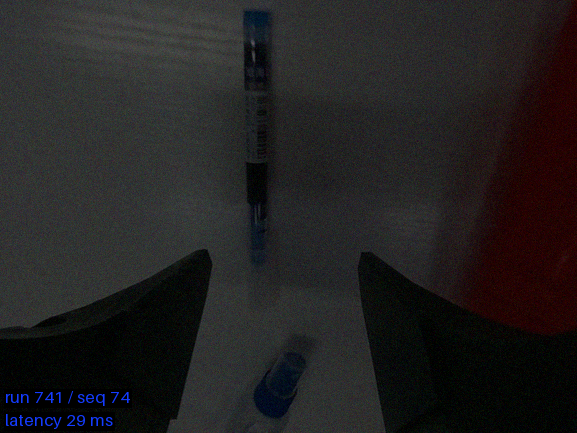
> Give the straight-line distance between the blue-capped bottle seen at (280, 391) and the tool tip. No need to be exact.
10 cm
